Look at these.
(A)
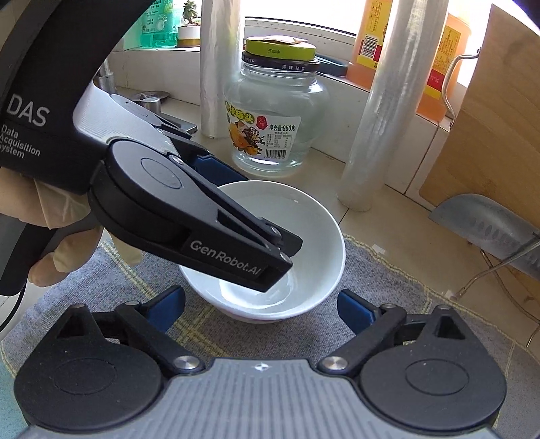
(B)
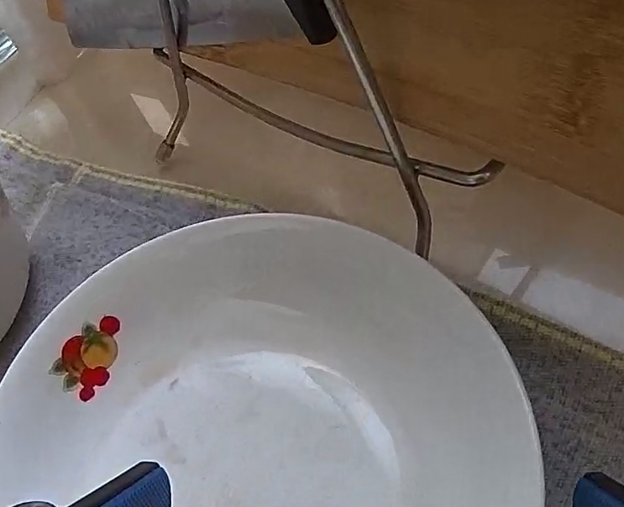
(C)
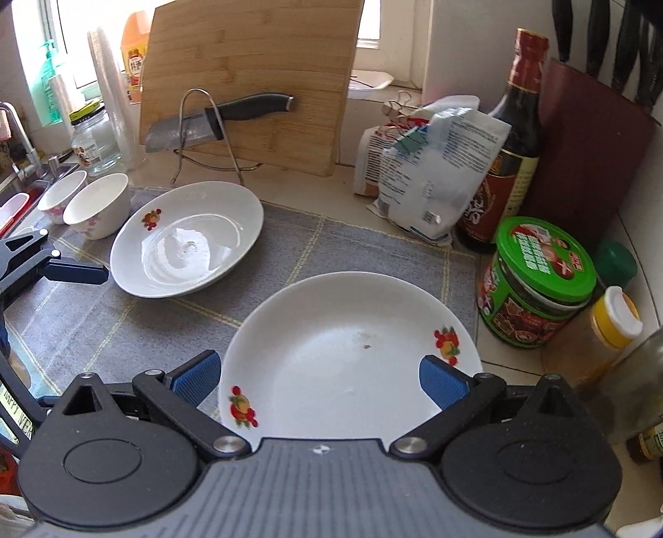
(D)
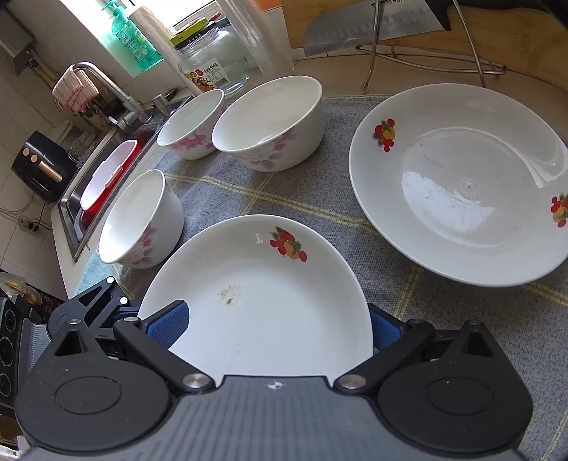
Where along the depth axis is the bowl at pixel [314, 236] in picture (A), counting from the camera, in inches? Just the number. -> 6.9
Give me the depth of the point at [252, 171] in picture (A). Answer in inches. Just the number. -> 10.9
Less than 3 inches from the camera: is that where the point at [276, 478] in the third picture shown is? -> yes
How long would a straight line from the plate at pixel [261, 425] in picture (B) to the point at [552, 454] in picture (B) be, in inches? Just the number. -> 3.6
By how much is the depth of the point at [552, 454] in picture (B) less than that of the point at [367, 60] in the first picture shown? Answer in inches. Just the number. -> 2.2
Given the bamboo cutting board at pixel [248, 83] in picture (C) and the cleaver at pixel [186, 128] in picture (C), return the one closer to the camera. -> bamboo cutting board
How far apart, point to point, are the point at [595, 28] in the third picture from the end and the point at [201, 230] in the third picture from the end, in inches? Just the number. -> 5.5
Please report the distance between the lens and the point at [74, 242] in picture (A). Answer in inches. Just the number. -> 3.8
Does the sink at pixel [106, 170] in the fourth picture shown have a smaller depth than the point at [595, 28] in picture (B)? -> no
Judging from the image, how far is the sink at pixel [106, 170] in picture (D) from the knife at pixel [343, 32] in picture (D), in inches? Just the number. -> 24.8
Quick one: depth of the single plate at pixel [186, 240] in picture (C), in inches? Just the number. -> 13.2
